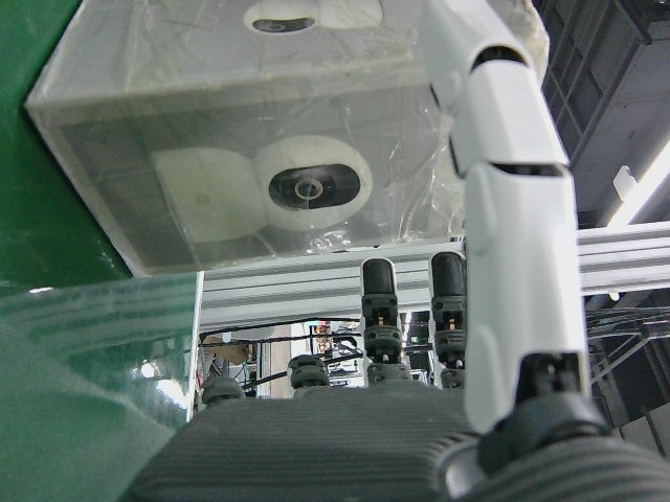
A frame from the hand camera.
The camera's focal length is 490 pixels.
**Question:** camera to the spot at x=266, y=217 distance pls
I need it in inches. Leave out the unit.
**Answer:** 8

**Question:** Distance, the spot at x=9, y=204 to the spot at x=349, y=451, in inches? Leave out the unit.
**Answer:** 4

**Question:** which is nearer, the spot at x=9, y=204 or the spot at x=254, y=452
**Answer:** spot at x=254, y=452

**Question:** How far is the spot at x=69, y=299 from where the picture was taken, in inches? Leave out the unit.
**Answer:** 6

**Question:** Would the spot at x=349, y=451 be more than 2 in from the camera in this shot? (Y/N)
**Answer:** Y

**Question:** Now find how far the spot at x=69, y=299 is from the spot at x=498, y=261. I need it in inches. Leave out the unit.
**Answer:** 5

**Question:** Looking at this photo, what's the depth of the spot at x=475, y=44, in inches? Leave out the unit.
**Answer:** 4

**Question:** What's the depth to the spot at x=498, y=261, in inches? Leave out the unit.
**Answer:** 3

